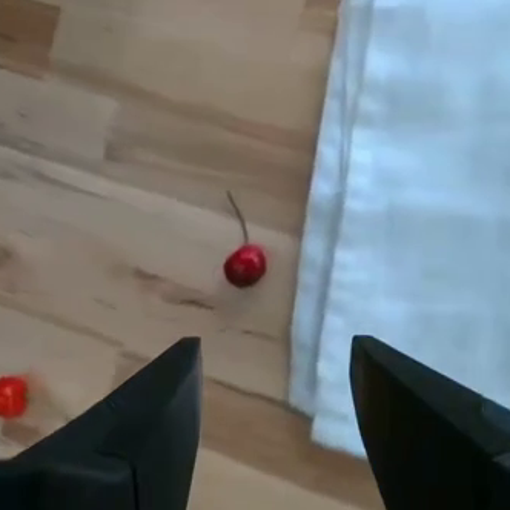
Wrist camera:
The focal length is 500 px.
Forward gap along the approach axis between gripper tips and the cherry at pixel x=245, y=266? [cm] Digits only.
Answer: 15.0
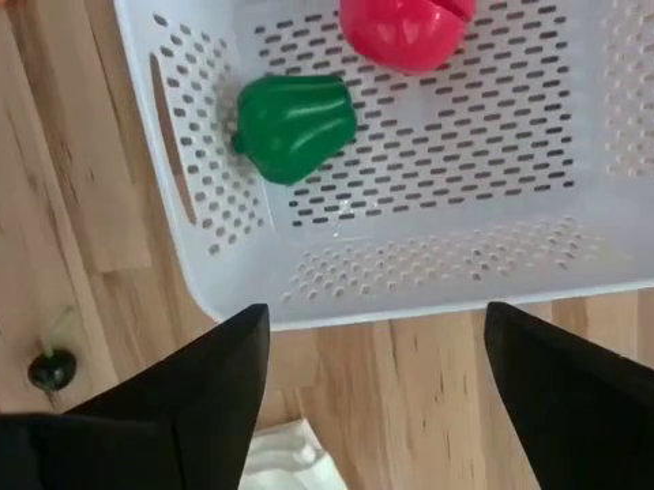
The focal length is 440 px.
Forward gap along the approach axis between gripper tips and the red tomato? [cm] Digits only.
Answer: 9.6
